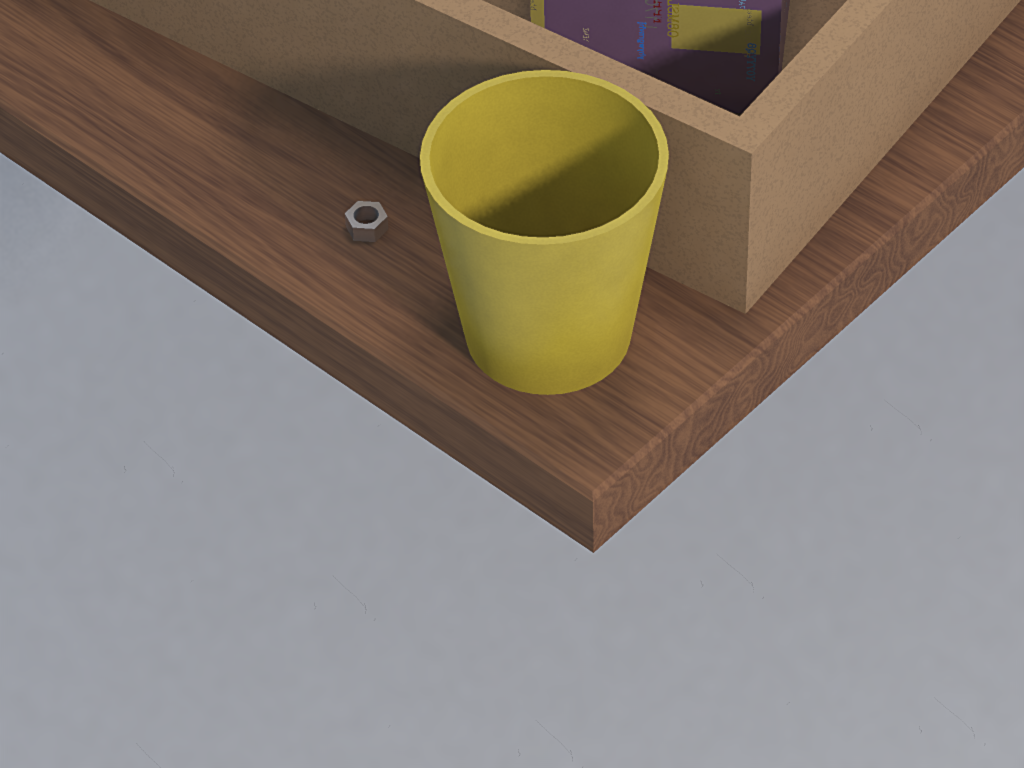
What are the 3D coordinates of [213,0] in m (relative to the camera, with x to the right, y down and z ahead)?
(-0.106, -0.136, 1.222)

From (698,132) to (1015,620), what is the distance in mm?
915

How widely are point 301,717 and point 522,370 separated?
0.842 metres

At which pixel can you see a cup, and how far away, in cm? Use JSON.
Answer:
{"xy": [543, 186], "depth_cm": 114.3}

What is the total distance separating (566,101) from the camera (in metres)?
1.120

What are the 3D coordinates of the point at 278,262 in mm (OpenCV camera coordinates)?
(-80, -41, 1177)

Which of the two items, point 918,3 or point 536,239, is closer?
point 536,239

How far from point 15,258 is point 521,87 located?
110.9cm

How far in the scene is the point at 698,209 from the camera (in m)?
1.135

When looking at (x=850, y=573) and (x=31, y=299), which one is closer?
(x=850, y=573)

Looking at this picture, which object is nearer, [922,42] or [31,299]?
[922,42]

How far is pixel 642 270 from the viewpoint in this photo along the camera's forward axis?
111.0 centimetres

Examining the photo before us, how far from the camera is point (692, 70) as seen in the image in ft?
3.947

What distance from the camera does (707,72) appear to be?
120.3 centimetres

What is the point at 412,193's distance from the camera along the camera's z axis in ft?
3.930

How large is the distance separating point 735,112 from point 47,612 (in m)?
0.878

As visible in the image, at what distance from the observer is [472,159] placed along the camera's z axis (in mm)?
1123

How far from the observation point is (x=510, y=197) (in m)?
1.143
